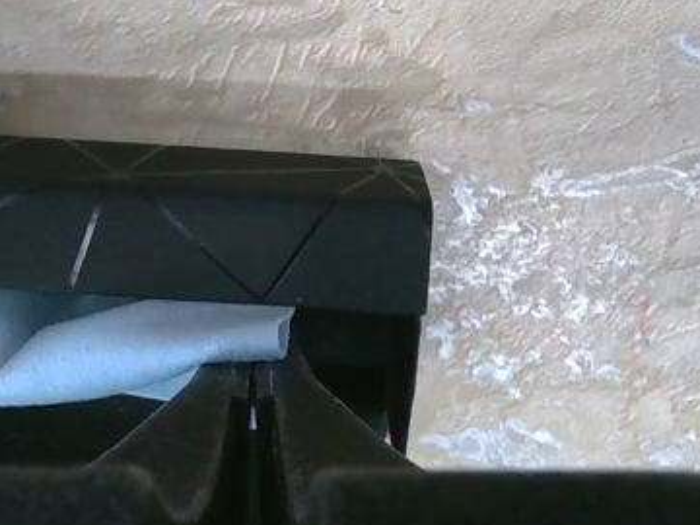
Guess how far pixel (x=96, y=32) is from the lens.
I'd say 14.0 centimeters.
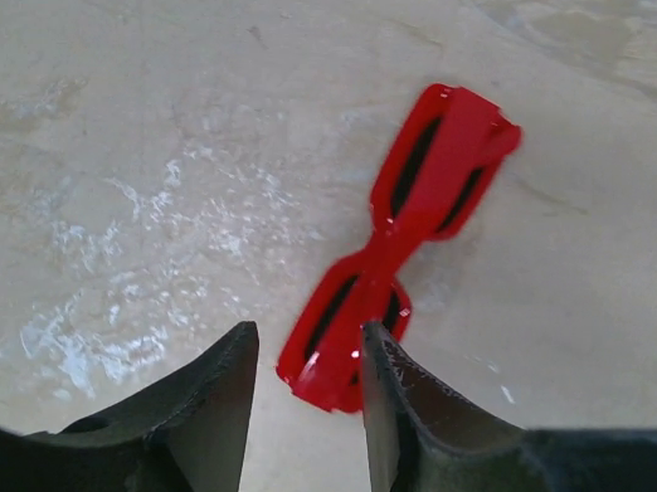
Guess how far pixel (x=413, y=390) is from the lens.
I'd say 9.0 centimeters.
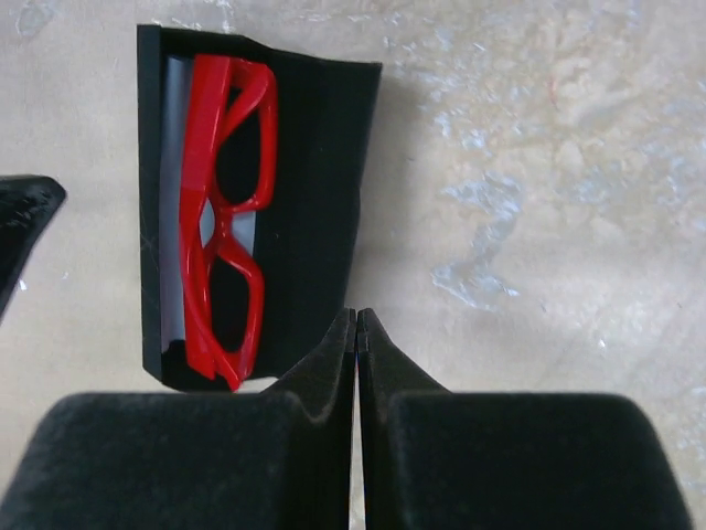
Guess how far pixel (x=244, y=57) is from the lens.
I'd say 16.6 centimeters.
